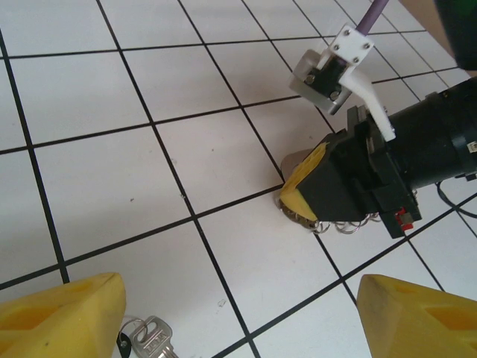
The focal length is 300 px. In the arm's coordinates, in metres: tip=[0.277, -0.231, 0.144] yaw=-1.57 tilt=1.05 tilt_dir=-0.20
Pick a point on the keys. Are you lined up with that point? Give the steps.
Keys: at (153, 339)
Where the gripper would land if lowered straight down: (177, 327)
Offset right in the image ≈ -0.015 m
Offset up in the image ≈ -0.008 m
Image right, in the arm's axes = (cos(yaw), sin(yaw)) = (cos(-1.57), sin(-1.57)) = (0.001, -1.000)
Image up, in the arm's axes = (-sin(yaw), cos(yaw)) = (1.000, 0.001)
Move = offset right * image right + offset up * image up = -0.015 * (0.001, -1.000) + (-0.008) * (1.000, 0.001) = (-0.008, 0.015) m
Goal = tip + move = (0.277, -0.231) + (-0.008, 0.015) = (0.269, -0.216) m
Length of the move = sqrt((-0.008)^2 + 0.015^2) = 0.017 m
Lined up (within 0.02 m)? 0.017 < 0.02, so yes
